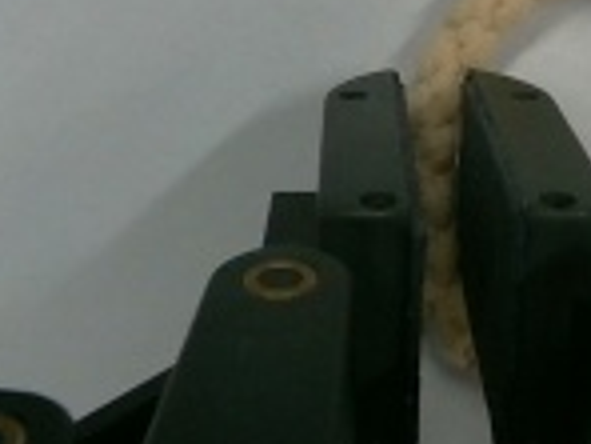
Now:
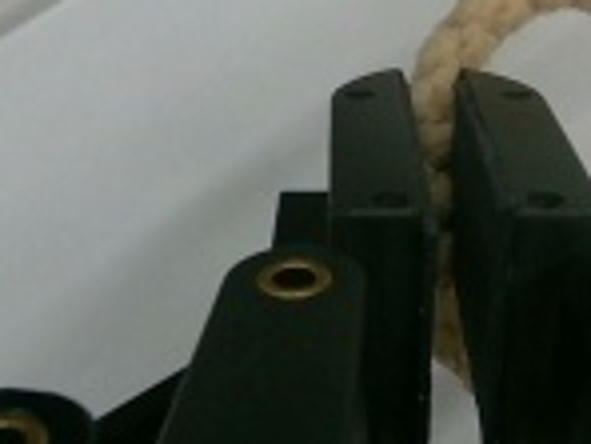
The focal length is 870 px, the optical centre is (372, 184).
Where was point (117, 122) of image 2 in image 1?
out of view
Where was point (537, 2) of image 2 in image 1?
moved
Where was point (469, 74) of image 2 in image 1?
on the gripper
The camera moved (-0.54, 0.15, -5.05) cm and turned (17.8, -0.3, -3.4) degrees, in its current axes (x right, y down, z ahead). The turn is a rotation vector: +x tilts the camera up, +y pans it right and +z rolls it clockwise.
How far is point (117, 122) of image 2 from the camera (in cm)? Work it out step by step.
Match in image 1: out of view, so can't triangulate
Depth by eye ≈ 17.3 cm
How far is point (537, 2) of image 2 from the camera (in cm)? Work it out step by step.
Match in image 1: it moved, so can't triangulate
Depth by eye ≈ 10.6 cm
